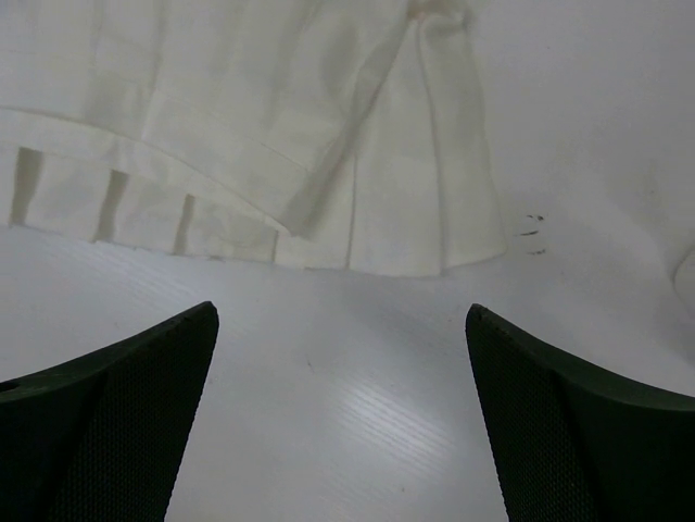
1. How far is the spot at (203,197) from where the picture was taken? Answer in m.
0.276 m.
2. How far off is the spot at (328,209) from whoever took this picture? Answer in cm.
27.4 cm.
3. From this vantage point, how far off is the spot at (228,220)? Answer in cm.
27.8 cm.
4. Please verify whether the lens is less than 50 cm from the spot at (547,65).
Yes.
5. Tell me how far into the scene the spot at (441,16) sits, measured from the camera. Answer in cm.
25.1 cm.
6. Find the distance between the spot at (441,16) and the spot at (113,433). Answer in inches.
10.4 in.
